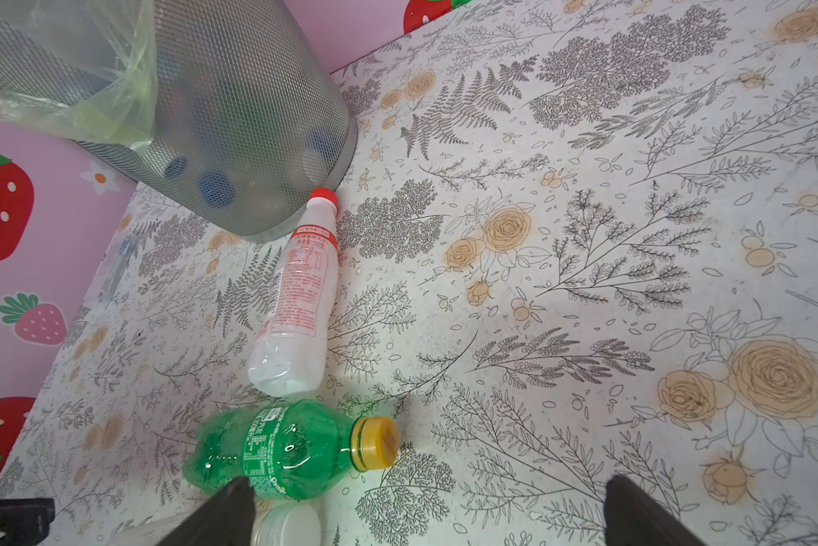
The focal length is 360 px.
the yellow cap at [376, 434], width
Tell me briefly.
3.1 cm or so.
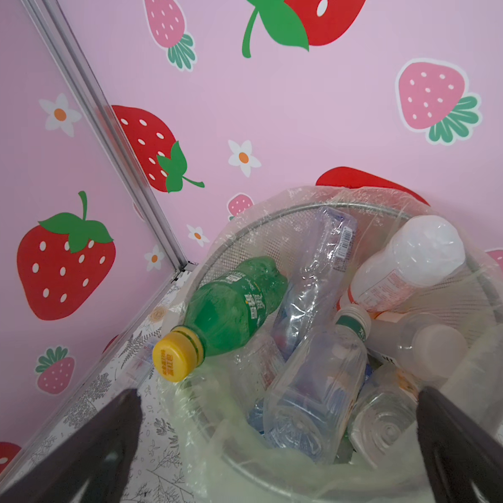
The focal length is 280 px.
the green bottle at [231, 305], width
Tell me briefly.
5.7 cm or so.
